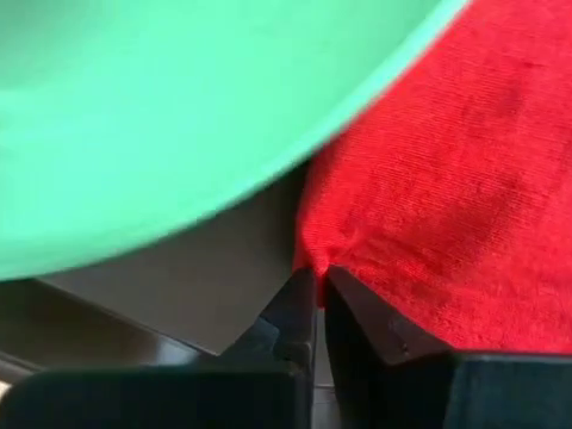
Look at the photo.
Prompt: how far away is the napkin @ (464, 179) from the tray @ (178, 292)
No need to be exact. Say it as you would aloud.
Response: Four inches.

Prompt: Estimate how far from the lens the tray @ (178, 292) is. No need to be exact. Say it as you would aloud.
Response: Five inches.

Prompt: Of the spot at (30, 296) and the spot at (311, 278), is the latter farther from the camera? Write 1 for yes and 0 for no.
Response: 0

